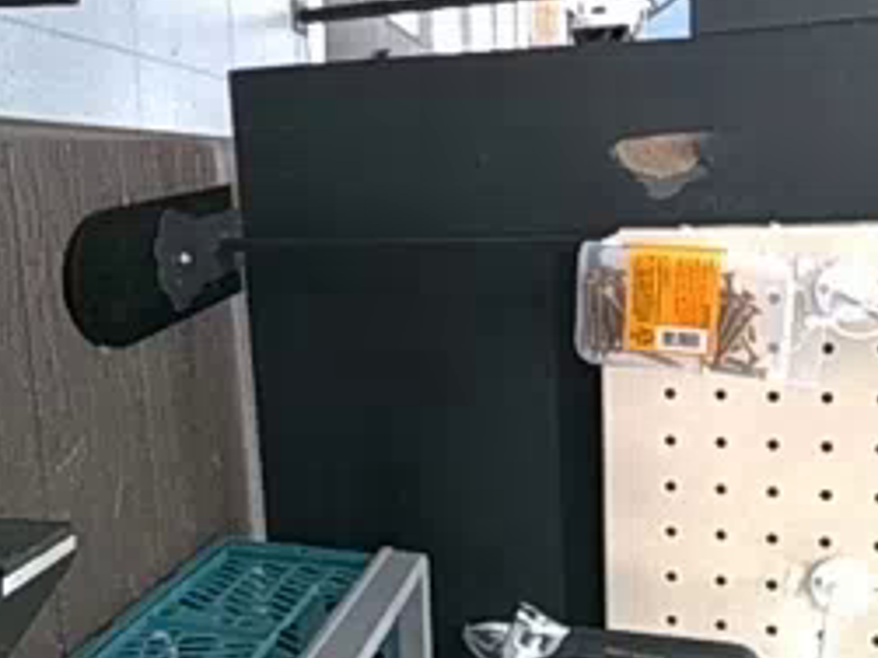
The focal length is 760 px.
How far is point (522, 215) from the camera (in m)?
0.511
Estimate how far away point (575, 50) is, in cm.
49.4
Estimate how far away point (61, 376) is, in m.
0.397
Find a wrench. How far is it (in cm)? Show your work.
Position in the image: (620, 649)
Edge pixels: (463, 634), (749, 648)
Span in the image = sqrt((749 - 463)**2 + (648 - 634)**2) = 286 px
True span ~ 14.7 cm
Distance = focal length * true span / span in the image = 760 * 14.7 / 286 = 39.1 cm
